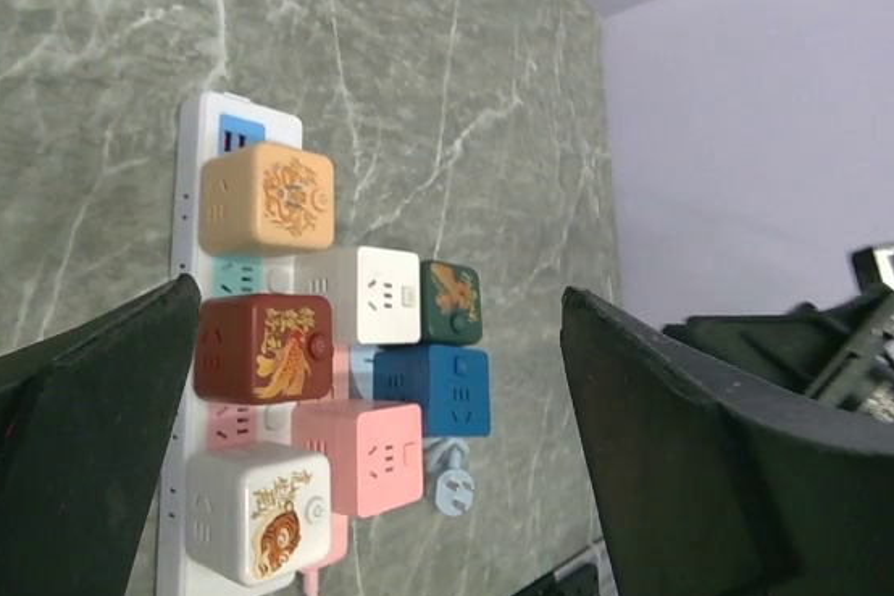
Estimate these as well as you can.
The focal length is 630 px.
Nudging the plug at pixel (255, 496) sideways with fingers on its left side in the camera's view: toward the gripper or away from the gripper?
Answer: Toward the gripper
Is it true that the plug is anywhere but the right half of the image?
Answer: Yes
